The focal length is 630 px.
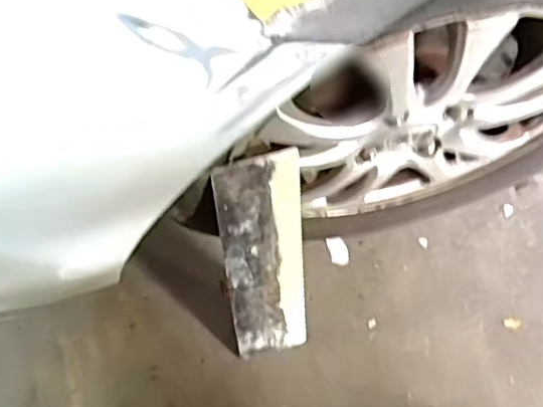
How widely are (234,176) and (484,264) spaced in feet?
1.447

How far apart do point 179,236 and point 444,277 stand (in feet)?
1.195

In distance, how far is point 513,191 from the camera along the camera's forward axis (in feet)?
3.031

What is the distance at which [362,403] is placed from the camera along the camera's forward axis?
0.801m

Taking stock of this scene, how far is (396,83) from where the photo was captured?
1.735 feet

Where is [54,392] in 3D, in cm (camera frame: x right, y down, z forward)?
(-26.9, 23.5, 77.6)

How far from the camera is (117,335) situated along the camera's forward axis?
79.9cm

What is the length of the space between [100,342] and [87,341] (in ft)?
0.050

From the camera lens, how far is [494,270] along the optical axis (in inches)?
34.54

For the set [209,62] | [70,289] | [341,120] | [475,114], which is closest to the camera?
[209,62]

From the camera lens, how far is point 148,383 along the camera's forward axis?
0.784m

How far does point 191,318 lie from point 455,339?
0.345 m

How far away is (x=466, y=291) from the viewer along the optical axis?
86.3 centimetres

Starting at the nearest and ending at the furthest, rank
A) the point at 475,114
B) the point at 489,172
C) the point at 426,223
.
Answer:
the point at 475,114
the point at 489,172
the point at 426,223

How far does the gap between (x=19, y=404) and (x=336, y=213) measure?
17.98 inches

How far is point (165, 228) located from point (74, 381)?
0.724 feet

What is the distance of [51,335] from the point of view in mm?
792

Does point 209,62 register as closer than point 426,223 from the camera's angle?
Yes

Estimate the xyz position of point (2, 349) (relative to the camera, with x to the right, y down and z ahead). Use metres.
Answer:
(-0.338, 0.183, 0.782)

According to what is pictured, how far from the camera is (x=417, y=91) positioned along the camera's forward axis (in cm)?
57.1

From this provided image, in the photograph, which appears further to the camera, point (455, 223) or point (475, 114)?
point (455, 223)

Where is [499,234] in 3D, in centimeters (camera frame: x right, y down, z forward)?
(31.8, 4.3, 89.3)

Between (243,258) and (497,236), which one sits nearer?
(243,258)
